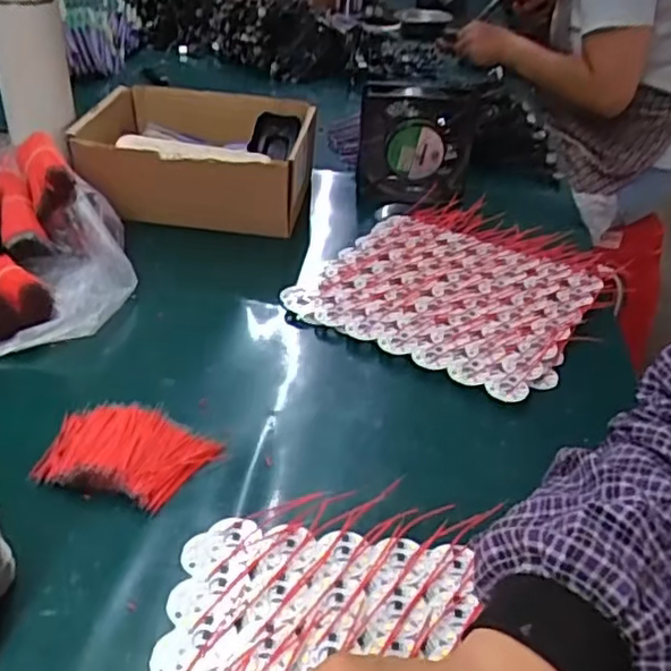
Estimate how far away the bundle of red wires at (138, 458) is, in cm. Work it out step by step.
Edge pixels: (63, 420), (214, 460)
Actual size: about 9.9 cm
Size in pixels = sqrt((214 - 63)^2 + (460 - 420)^2) = 156 px
Focal length: about 710 px
Depth = focal length * actual size / size in pixels = 710 * 9.9 / 156 = 45.1 cm
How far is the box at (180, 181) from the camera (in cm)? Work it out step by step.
Edge pixels: (66, 142), (312, 169)
Actual size: about 26.6 cm
Size in pixels = sqrt((312 - 66)^2 + (169 - 142)^2) = 247 px
Depth = focal length * actual size / size in pixels = 710 * 26.6 / 247 = 76.5 cm
